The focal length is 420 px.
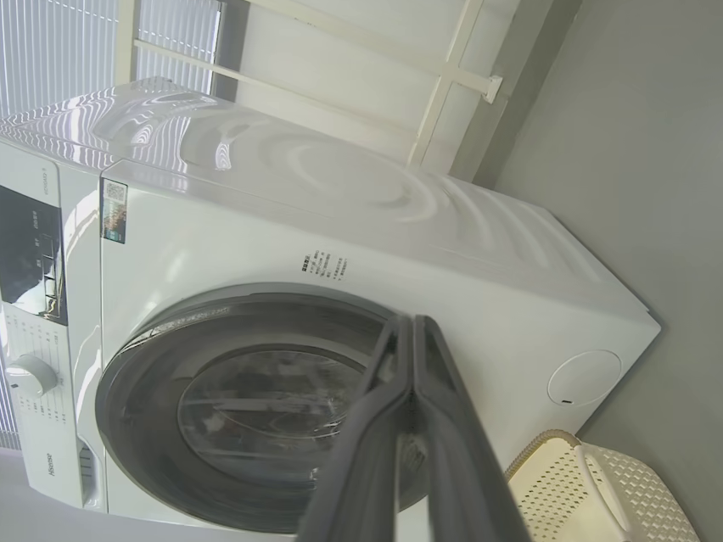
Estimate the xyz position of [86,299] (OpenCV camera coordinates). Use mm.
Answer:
(-307, 33, 489)

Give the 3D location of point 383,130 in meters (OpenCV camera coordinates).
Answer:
(0.073, -0.460, 1.384)

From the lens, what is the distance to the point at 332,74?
1.310 m

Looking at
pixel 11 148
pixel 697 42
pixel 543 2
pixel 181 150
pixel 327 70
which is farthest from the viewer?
pixel 327 70

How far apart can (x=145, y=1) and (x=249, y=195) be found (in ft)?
3.611

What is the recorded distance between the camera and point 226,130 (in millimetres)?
638

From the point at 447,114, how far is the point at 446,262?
1.020 m

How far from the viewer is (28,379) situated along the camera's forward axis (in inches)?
21.05

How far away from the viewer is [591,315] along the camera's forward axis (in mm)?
515

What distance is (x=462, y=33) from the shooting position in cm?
120.4

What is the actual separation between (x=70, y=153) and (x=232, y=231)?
164 millimetres

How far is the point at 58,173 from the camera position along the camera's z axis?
0.423 meters

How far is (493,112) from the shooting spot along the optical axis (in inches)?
48.10

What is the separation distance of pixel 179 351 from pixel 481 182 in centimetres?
102.4

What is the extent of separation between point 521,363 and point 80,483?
726 mm

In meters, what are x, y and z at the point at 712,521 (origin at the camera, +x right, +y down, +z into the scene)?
(0.398, 0.285, 0.412)

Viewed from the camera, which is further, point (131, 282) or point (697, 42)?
point (697, 42)

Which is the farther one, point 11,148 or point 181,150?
point 181,150

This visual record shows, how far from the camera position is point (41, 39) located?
1341 mm

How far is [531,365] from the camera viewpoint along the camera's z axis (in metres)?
0.549

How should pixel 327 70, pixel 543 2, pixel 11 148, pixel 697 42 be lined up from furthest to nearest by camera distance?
1. pixel 327 70
2. pixel 543 2
3. pixel 697 42
4. pixel 11 148

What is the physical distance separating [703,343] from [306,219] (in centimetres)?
52.2

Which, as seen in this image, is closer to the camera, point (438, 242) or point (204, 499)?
point (438, 242)
